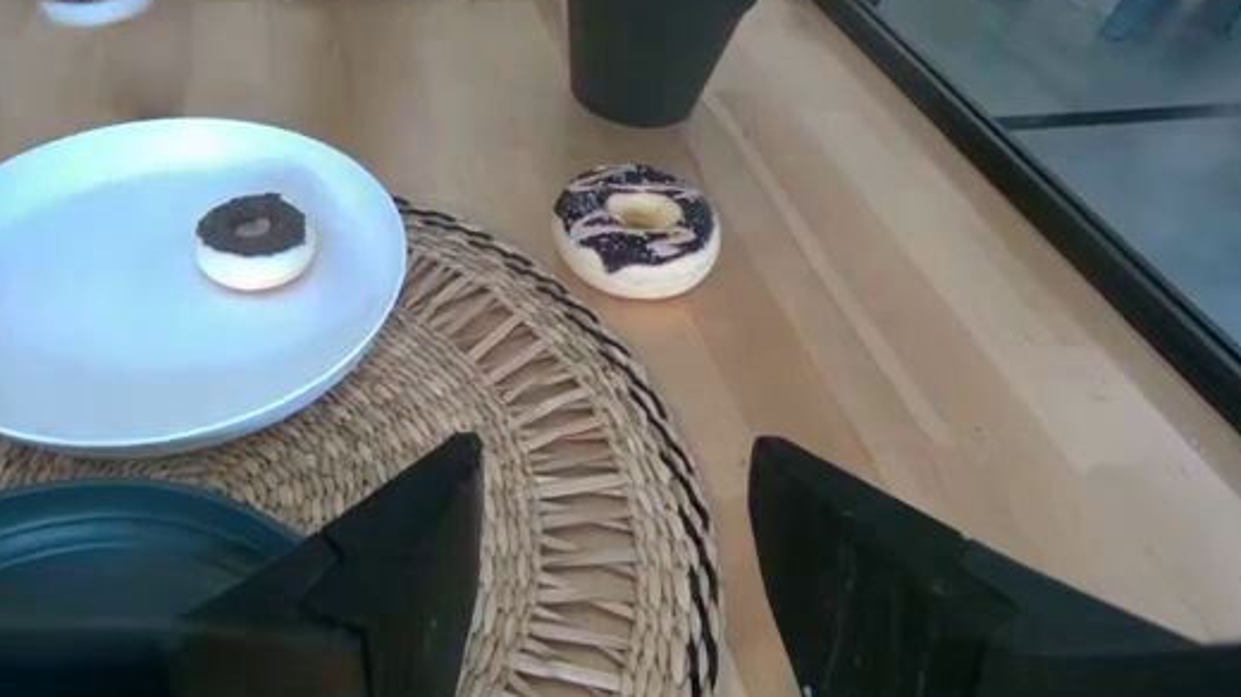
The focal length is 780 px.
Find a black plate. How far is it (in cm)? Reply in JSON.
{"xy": [77, 550], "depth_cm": 23.8}
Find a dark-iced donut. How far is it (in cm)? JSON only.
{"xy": [256, 239], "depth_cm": 33.2}
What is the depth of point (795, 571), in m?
0.090
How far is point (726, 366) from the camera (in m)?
0.357
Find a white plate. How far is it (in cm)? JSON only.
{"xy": [70, 340], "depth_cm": 31.2}
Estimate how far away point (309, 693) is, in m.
0.048
